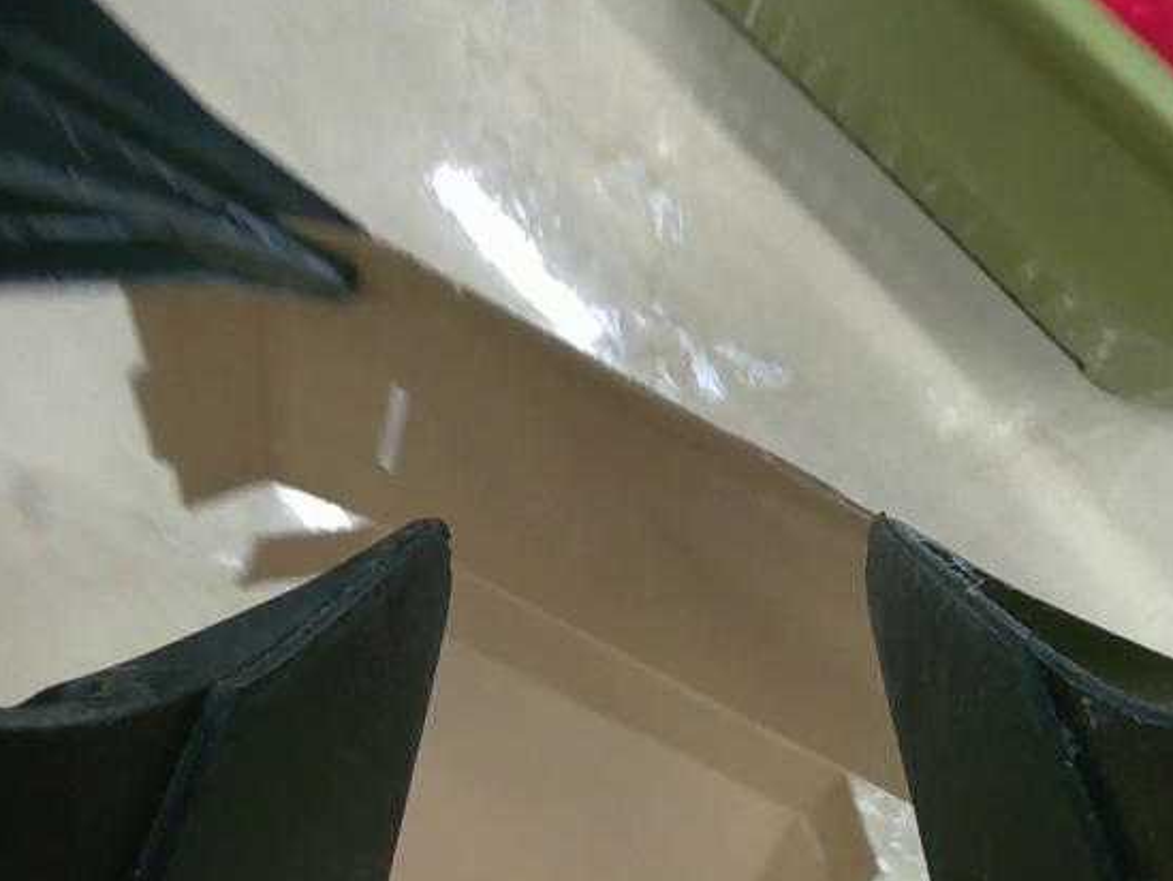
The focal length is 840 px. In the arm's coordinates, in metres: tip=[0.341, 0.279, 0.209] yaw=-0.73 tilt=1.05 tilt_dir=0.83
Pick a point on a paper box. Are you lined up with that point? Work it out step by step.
Paper box: at (603, 486)
Where the gripper would land if it went straight down: (652, 551)
Error right in the image ≈ -0.013 m
Error up in the image ≈ 0.017 m
Image right, in the arm's axes = (cos(yaw), sin(yaw)) = (cos(-0.73), sin(-0.73)) = (0.745, -0.667)
Image up, in the arm's axes = (-sin(yaw), cos(yaw)) = (0.667, 0.745)
Move = error right × image right + error up × image up = -0.013 × (0.745, -0.667) + 0.017 × (0.667, 0.745) = (0.002, 0.021) m
Target = tip + move = (0.341, 0.279) + (0.002, 0.021) = (0.343, 0.300) m
Length of the move = √(0.002² + 0.021²) = 0.021 m
Lined up (within 0.02 m)? 0.021 ≥ 0.02, so no
